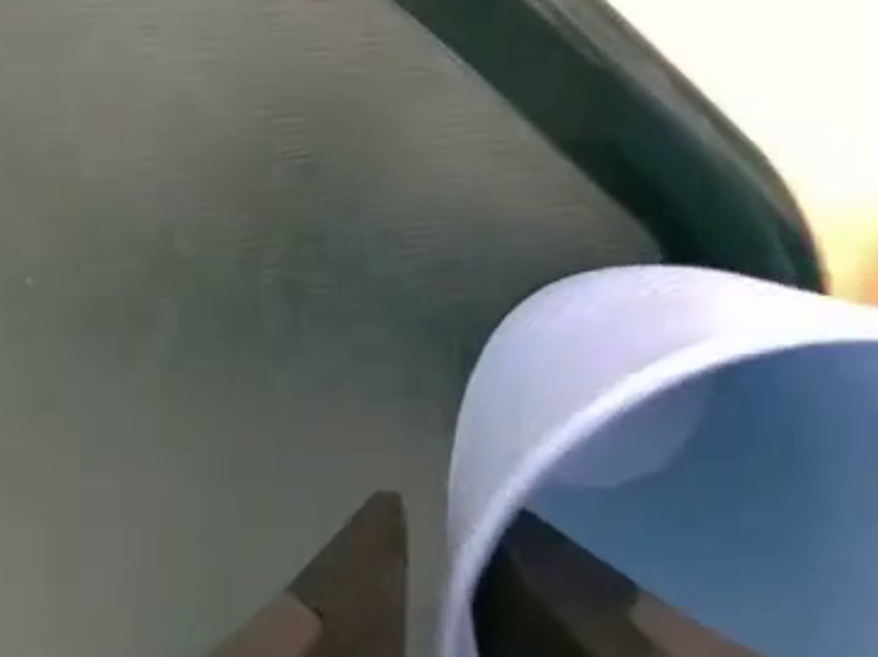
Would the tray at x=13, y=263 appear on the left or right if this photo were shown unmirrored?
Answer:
left
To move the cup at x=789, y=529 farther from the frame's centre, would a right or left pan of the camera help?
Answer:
left
